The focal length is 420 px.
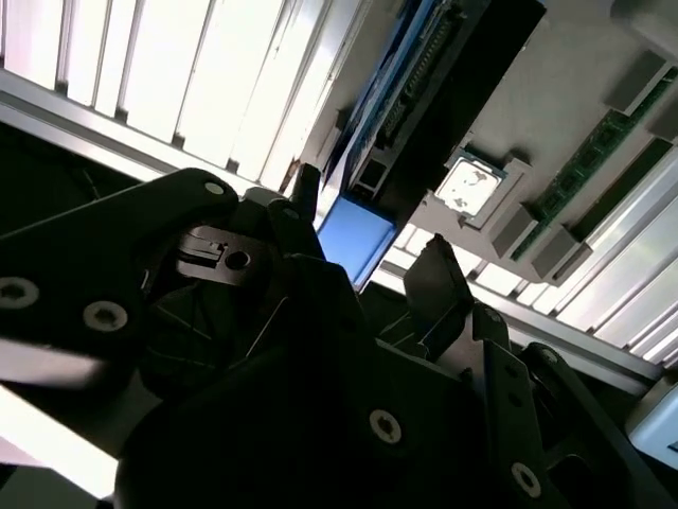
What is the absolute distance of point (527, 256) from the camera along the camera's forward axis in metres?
0.302

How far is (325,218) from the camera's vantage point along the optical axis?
0.135 m

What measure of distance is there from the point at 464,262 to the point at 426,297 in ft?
0.636

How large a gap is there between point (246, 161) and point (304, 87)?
6.5 cm

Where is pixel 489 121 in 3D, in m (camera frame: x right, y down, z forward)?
(0.094, -0.080, 0.256)

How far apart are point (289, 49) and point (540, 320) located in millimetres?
284

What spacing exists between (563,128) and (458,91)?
18.3cm

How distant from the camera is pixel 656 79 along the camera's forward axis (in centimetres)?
22.0

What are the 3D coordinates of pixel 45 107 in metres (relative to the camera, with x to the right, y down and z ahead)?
(-0.195, -0.096, 0.276)

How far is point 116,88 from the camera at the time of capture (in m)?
0.269

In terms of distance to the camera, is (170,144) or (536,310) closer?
(170,144)

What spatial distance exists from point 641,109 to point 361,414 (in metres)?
0.253

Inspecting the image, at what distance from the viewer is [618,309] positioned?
1.105ft

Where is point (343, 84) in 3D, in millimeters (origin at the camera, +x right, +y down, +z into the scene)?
(4, -103, 255)

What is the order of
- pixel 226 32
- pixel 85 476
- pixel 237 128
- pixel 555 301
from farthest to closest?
1. pixel 555 301
2. pixel 237 128
3. pixel 226 32
4. pixel 85 476

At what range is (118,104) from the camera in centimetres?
27.4

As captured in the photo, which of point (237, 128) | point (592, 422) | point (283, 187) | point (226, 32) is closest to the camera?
point (592, 422)

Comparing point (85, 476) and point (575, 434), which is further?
point (575, 434)

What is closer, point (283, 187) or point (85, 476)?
point (85, 476)

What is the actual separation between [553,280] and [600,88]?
0.410 ft

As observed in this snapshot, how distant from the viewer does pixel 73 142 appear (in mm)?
286

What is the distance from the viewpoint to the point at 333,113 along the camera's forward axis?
0.265 meters

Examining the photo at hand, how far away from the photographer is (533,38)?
23.3 cm
